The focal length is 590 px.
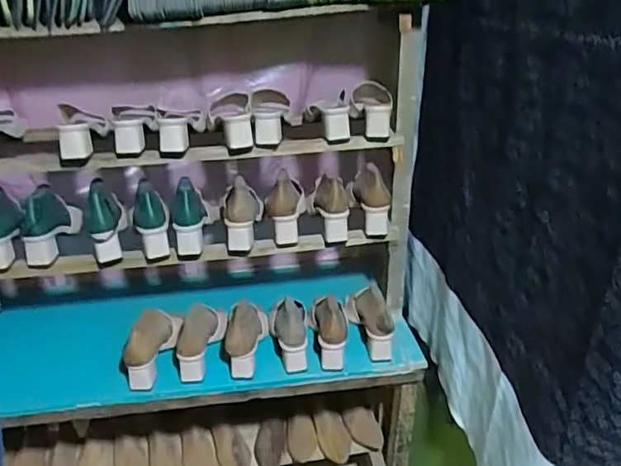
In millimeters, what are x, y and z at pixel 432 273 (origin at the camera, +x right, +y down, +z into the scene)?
(285, 94, 1381)

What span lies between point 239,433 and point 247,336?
0.48m

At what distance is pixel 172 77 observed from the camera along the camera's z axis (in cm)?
126.6

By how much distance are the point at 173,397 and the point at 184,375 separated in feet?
0.15

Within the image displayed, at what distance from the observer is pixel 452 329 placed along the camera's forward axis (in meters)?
1.19

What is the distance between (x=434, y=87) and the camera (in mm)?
1319

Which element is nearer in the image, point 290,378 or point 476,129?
point 476,129

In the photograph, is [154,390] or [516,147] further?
[154,390]

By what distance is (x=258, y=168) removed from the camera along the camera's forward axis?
1.50 meters

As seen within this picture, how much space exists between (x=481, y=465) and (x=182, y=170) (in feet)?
3.09

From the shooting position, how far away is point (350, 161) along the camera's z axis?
135.6cm

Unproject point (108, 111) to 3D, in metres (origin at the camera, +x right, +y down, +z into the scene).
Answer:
(-0.401, -0.242, 1.175)

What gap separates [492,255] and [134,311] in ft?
2.88

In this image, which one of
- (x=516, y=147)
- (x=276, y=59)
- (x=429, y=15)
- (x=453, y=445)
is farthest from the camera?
(x=453, y=445)

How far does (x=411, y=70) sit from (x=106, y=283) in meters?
0.96

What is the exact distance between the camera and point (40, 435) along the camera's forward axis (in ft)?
5.60

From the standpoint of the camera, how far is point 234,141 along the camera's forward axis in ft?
3.62

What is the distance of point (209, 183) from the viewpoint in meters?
1.56

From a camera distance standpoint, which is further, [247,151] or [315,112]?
[315,112]

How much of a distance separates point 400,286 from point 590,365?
0.74m

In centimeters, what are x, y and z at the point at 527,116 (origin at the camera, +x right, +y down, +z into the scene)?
(29.9, -16.0, 81.6)

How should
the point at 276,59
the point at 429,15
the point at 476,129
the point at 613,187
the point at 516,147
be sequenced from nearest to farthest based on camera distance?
1. the point at 613,187
2. the point at 516,147
3. the point at 476,129
4. the point at 429,15
5. the point at 276,59

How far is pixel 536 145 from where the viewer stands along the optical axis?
2.645 feet
